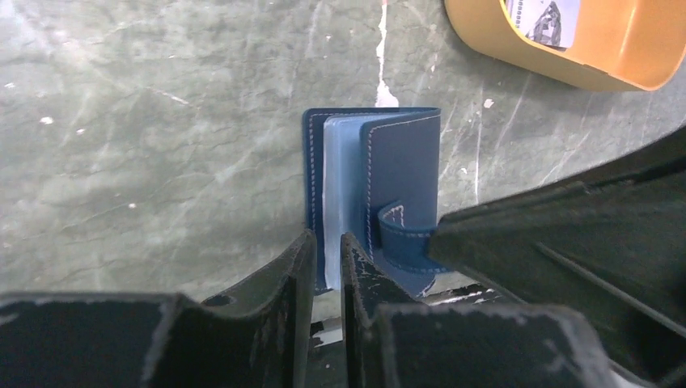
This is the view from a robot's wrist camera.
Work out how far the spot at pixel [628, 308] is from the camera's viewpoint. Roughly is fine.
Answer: ~0.11 m.
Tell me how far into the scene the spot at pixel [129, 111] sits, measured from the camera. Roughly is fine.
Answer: ~0.15 m.
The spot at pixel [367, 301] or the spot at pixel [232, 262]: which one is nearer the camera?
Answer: The spot at pixel [367, 301].
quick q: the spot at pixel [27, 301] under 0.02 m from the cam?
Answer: No.
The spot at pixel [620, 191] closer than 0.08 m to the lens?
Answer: No.
